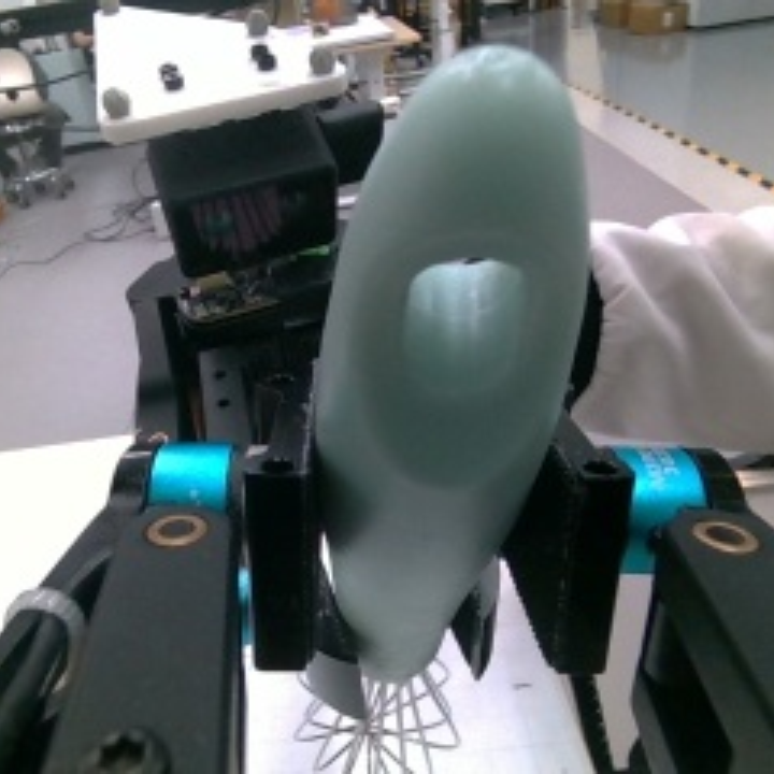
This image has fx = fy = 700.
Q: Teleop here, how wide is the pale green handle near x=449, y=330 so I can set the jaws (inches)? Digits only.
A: 1.1
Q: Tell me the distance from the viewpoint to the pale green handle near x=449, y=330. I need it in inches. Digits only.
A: 3.1
